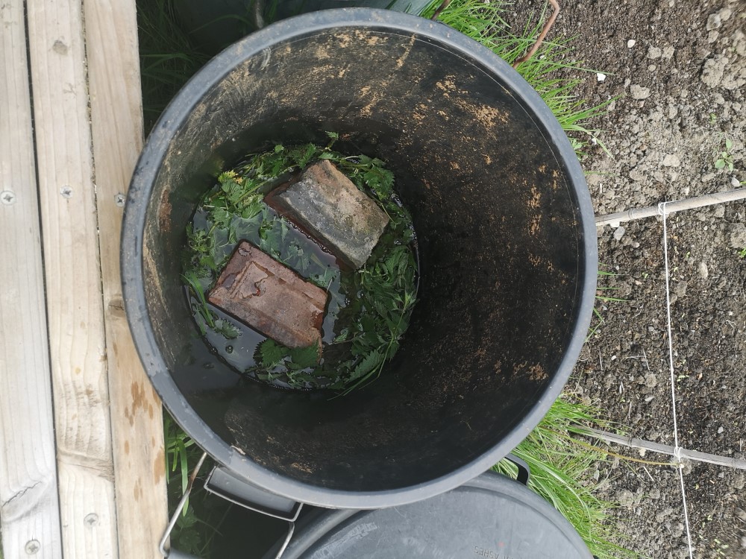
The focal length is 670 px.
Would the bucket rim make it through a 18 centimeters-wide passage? no
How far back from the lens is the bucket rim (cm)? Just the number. 58.4
